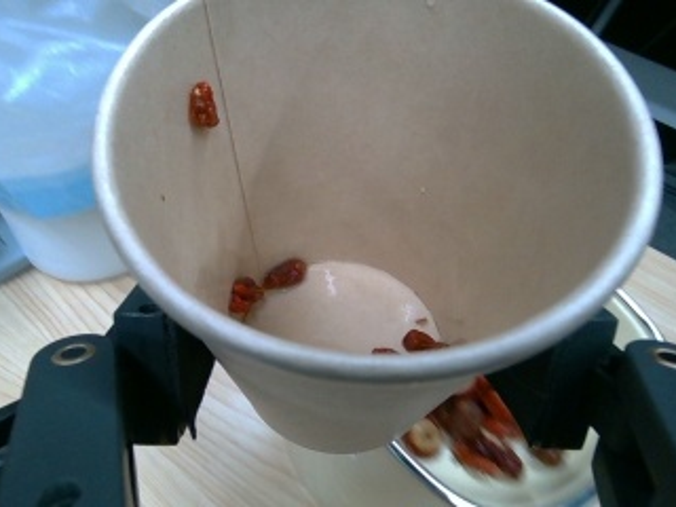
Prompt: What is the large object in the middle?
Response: A paper cup

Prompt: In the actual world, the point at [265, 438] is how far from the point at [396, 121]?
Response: Estimated: 8.7 inches.

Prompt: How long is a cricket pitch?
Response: A cricket pitch is 22 yards long, or about 20 metres.

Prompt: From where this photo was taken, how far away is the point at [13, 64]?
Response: 6.5 inches.

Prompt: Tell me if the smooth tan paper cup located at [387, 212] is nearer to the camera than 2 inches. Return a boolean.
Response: False

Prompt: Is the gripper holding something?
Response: Yes, it is.

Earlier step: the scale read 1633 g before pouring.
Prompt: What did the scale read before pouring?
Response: 1633 g

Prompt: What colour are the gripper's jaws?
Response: Black

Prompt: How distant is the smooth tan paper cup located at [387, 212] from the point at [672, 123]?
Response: It's about 71.3 inches.

